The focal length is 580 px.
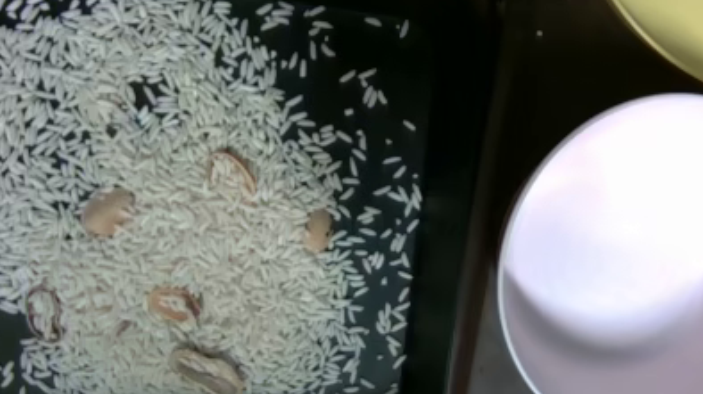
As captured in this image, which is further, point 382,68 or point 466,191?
point 382,68

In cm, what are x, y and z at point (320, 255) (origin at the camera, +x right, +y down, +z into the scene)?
(-1.1, 2.2, 22.0)

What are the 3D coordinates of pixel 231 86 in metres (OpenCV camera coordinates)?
(-0.041, -0.039, 0.216)

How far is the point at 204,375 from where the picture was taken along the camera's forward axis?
22.0 cm

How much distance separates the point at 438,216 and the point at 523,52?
7.0 centimetres

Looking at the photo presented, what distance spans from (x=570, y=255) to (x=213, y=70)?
0.150 m

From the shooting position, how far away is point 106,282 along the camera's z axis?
0.218m

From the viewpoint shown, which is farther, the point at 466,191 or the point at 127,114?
the point at 127,114

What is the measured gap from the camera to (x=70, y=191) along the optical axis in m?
0.218

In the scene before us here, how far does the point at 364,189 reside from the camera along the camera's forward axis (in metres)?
0.220

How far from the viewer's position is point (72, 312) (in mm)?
219

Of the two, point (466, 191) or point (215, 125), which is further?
point (215, 125)

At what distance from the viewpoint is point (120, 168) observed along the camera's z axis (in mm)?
217

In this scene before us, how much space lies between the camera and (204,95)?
0.214 m

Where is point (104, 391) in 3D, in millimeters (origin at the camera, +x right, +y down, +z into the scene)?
(-91, 73, 224)

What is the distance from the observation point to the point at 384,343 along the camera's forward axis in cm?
22.5

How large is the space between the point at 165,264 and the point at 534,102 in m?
0.149

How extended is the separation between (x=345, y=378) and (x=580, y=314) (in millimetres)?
98

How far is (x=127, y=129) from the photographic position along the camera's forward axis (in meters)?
0.216

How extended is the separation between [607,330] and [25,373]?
223 millimetres

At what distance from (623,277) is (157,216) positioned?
0.180m
